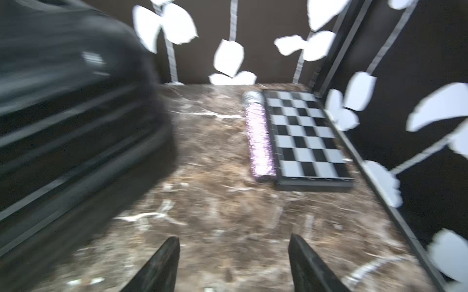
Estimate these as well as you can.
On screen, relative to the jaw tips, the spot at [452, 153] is higher.
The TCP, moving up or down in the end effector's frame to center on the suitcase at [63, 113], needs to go 48 millimeters up.
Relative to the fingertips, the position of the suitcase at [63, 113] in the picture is higher.
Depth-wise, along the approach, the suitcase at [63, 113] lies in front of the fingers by 83 millimeters.
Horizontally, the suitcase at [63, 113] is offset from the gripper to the left.
